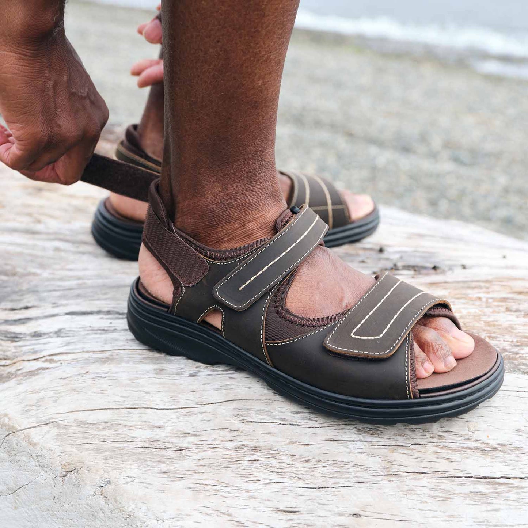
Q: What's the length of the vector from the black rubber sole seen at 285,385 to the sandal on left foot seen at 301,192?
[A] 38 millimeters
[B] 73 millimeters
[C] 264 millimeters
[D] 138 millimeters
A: C
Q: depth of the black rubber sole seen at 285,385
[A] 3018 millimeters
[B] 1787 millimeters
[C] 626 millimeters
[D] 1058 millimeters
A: C
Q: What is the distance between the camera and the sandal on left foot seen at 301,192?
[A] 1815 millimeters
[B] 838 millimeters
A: B
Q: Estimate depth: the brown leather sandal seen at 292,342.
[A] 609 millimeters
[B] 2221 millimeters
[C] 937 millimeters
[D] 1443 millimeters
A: A
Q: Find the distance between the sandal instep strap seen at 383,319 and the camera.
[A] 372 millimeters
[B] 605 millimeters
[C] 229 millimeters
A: B
